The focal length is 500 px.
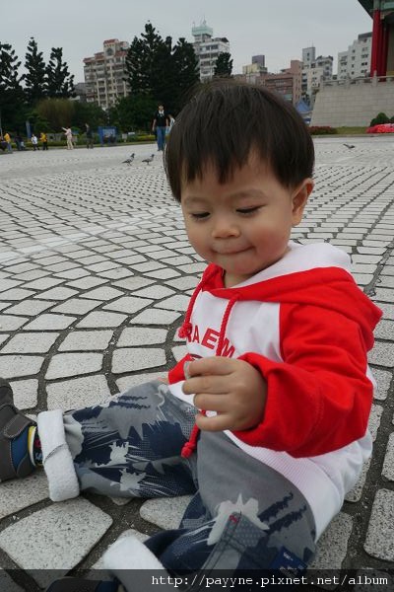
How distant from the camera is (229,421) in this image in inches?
33.4

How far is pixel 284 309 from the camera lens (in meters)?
1.13

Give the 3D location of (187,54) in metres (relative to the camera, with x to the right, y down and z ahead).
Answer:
(-0.95, -24.56, 50.81)

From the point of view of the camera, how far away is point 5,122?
45281mm

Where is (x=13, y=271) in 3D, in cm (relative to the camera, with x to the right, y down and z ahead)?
(-137, -18, 373)

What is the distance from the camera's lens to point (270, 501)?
3.62 ft

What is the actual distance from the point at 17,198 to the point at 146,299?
218 inches

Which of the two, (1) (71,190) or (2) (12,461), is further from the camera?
(1) (71,190)

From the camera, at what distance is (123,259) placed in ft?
13.0

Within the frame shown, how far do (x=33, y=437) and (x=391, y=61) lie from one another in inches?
1931

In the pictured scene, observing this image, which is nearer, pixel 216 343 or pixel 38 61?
pixel 216 343

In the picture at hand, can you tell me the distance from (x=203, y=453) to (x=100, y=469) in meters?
0.37

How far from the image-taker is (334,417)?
34.8 inches

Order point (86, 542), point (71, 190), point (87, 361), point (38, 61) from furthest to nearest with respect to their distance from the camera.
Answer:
point (38, 61)
point (71, 190)
point (87, 361)
point (86, 542)

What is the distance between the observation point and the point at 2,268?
3807 mm

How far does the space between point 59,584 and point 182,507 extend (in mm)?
425

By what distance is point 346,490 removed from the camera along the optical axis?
1.26 m

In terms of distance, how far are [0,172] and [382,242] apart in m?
11.5

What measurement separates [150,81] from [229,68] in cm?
1163

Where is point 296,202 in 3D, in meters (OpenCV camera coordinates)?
(0.25, -0.23, 1.25)

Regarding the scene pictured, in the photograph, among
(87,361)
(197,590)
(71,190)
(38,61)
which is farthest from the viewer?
(38,61)

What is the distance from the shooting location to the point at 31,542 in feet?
4.32

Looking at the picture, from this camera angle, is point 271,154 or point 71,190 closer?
point 271,154
